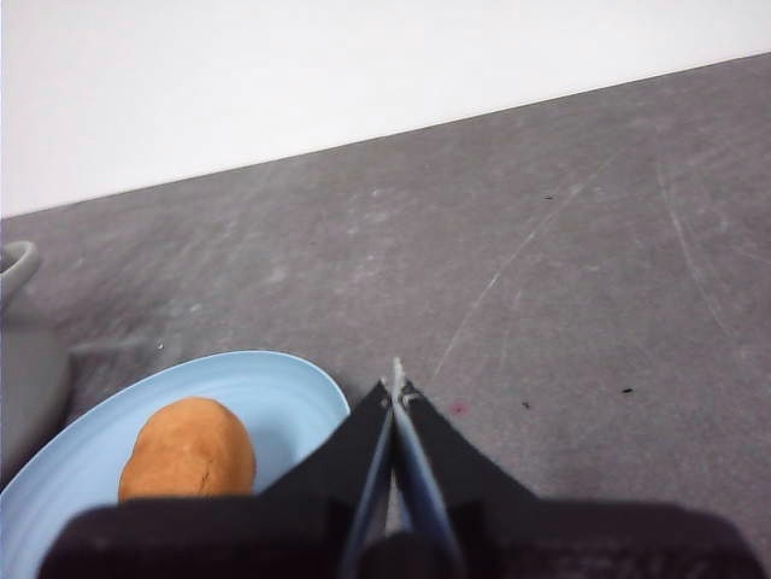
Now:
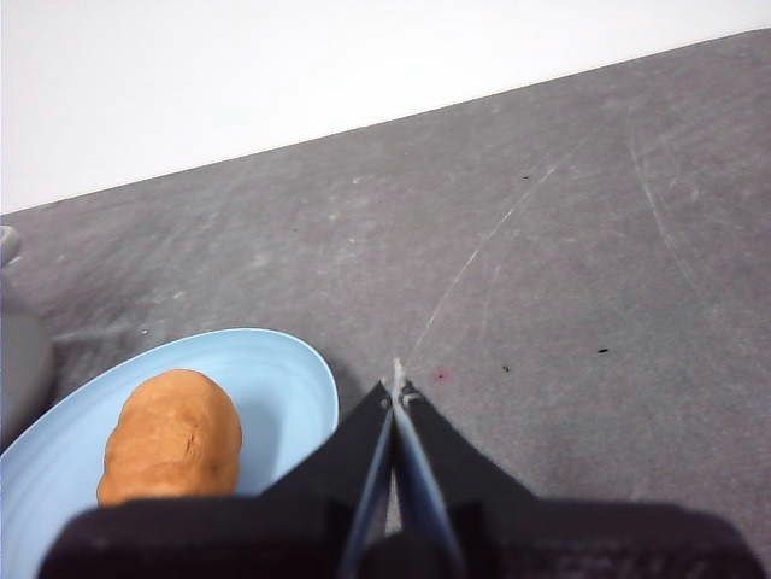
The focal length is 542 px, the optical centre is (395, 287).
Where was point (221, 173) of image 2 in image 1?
[240, 179]
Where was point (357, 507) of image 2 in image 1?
on the gripper
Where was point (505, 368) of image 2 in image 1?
[525, 404]
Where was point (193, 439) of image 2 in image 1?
[208, 475]
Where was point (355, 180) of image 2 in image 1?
[375, 192]
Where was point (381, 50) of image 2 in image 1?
[404, 60]
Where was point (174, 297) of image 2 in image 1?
[191, 310]
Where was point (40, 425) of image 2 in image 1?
[55, 443]
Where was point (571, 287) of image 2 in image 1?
[594, 320]
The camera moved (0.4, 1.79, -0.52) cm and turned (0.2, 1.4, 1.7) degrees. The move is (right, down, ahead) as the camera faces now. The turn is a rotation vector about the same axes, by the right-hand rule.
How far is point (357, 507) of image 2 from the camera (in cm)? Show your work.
Same point in image 1: it moves with the camera, so can't triangulate
Depth by eye ≈ 7.8 cm
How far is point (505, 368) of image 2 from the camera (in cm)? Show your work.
Same point in image 1: (525, 404)
Lens distortion: small
Without the rotation = (525, 404) rotated by (-0.2, -1.4, -1.7) degrees = (515, 402)
Shift in y = 402 − 368 = 34 px
Pixels from centre = 402 − 287 = 115 px
Depth = (focal length × move down − pixels from centre × move ahead) ÷ shift = (542 × 1.79 − 115 × (-0.52)) ÷ 34 = (970.18 − (-59.8)) ÷ 34 = 1029.98 ÷ 34 = 30.3 cm
